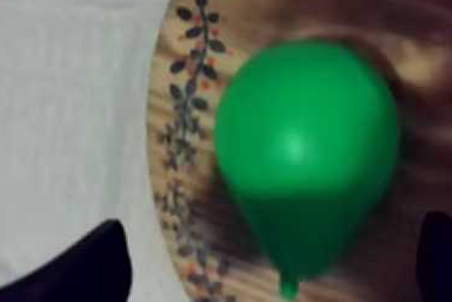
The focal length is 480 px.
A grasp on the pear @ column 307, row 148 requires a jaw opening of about 0.06 m.
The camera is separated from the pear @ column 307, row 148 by 0.13 m.
